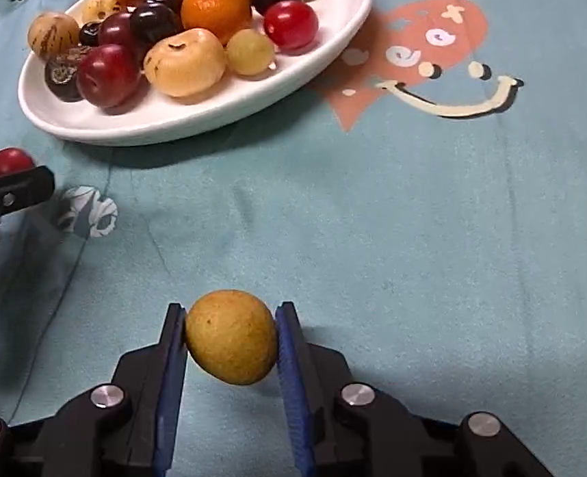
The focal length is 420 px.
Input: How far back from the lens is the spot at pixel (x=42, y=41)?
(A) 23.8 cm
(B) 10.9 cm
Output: (A)
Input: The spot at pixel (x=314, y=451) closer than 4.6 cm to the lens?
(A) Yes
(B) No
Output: (B)
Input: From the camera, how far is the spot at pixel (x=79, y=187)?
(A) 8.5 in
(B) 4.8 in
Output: (A)
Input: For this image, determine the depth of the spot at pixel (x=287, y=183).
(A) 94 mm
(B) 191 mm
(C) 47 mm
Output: (B)
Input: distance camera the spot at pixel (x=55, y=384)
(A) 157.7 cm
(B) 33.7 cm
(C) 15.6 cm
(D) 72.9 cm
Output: (C)
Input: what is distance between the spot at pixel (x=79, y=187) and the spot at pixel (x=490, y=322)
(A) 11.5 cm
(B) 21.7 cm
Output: (B)
